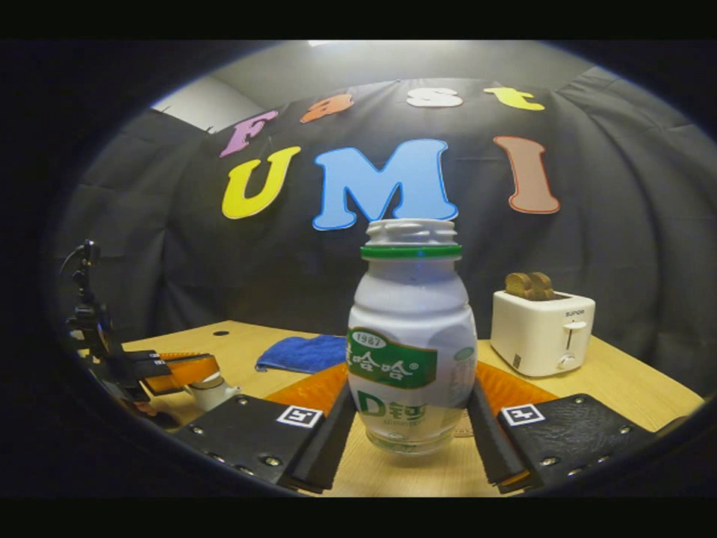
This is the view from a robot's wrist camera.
As far as I can tell, the spot at (x=442, y=411) is 0.081 m from the camera.
The spot at (x=494, y=360) appears at a camera distance of 0.343 m.
The camera sees the spot at (x=364, y=376) at a depth of 0.087 m.
The camera sees the spot at (x=455, y=373) at a depth of 0.079 m.
In camera coordinates, the spot at (x=478, y=408) has a depth of 0.074 m.
Looking through the camera, the spot at (x=361, y=379) is about 0.089 m away.
